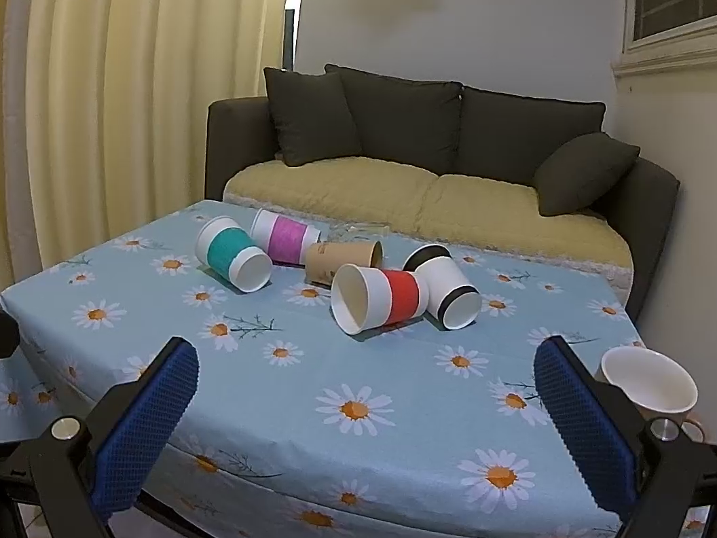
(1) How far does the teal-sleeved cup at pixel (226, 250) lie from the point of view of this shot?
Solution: Depth: 48.9 cm.
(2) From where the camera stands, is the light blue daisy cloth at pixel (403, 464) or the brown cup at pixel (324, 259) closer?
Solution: The light blue daisy cloth is closer to the camera.
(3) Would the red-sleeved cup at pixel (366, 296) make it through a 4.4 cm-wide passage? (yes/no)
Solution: No
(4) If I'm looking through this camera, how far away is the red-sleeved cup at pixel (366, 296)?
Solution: Looks like 41.7 cm.
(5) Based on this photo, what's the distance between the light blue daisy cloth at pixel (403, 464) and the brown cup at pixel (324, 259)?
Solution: approx 29.1 cm
